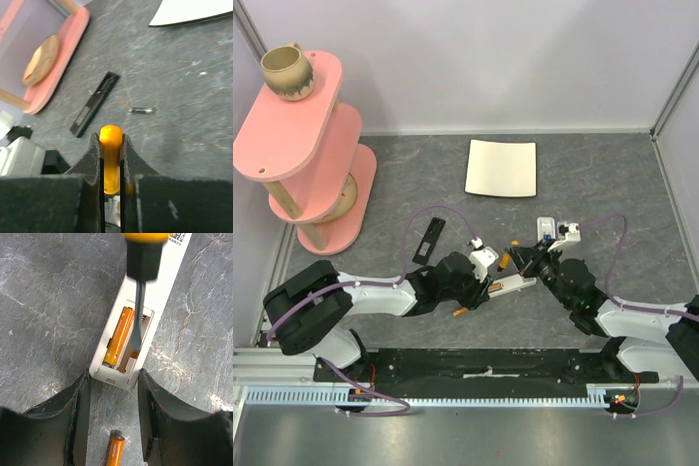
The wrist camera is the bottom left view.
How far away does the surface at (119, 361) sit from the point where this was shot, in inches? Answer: The surface at (119, 361) sits 5.6 inches from the camera.
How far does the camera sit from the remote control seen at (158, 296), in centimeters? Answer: The distance between the lens and the remote control seen at (158, 296) is 13.7 centimeters.
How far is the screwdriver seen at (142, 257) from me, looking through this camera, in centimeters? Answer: Seen from the camera, the screwdriver seen at (142, 257) lies at a depth of 6.2 centimeters.
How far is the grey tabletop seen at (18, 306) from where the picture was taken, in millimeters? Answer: Seen from the camera, the grey tabletop seen at (18, 306) lies at a depth of 143 millimeters.
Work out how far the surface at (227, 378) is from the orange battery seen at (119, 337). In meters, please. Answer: Measured point to point, the surface at (227, 378) and the orange battery seen at (119, 337) are 0.112 meters apart.
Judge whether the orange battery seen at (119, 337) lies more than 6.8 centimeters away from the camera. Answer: yes
